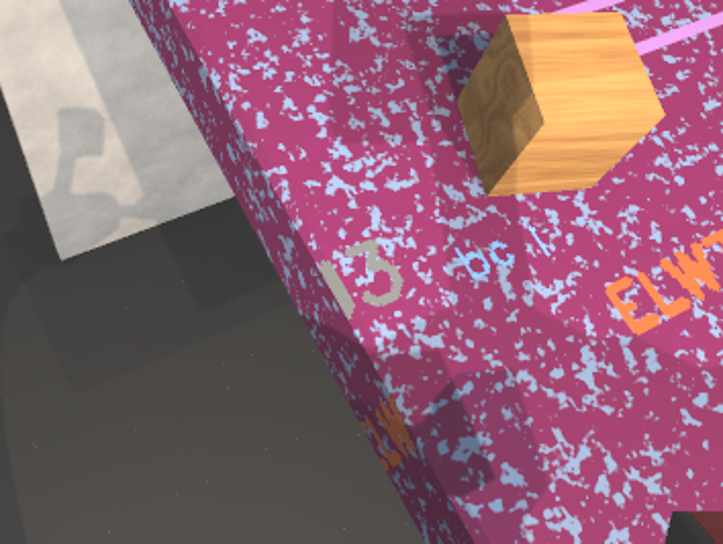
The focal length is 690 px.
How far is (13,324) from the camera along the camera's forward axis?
1021 mm

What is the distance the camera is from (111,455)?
3.201 ft

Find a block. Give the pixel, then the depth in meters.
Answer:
[556,103], 0.148 meters

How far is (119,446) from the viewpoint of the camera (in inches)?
38.73

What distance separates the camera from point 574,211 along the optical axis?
0.174 metres

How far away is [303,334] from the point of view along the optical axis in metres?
1.139

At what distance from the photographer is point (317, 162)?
0.530 feet

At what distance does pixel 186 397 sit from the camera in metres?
1.042

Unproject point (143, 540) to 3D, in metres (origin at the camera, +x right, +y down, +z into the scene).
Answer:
(-0.315, 0.389, 0.937)

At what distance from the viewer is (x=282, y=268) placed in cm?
17.3
